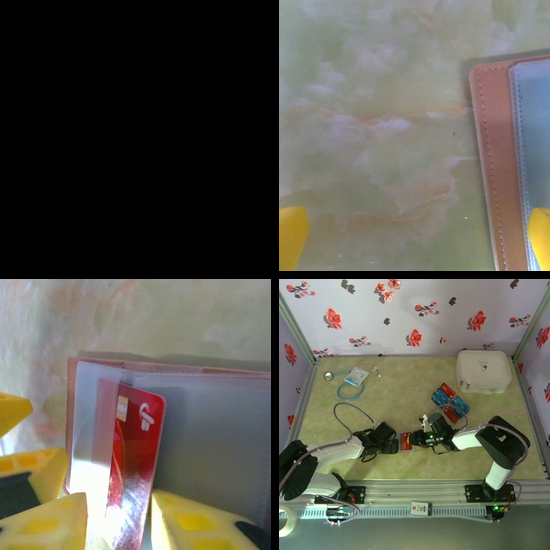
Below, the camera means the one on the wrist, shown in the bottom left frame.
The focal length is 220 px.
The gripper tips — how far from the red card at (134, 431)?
Roughly 30 millimetres
